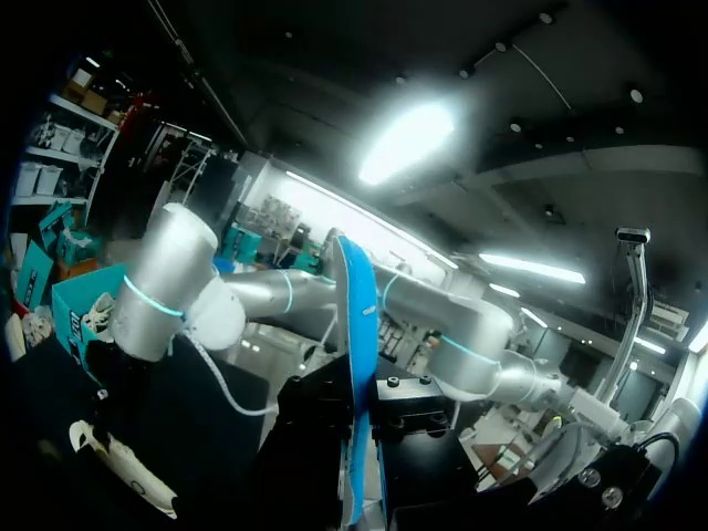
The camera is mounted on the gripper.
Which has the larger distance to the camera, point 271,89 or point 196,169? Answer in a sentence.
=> The more distant is point 196,169.
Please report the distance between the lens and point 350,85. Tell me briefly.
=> Close to 2.34 m.
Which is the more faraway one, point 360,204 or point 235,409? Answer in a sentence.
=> Point 360,204 is the farther one.
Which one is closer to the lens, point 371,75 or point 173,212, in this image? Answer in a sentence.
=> Point 173,212 is closer to the camera.
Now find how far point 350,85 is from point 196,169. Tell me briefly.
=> Approximately 3.39 m.
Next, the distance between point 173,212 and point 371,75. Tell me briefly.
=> About 2.94 m, straight-line.
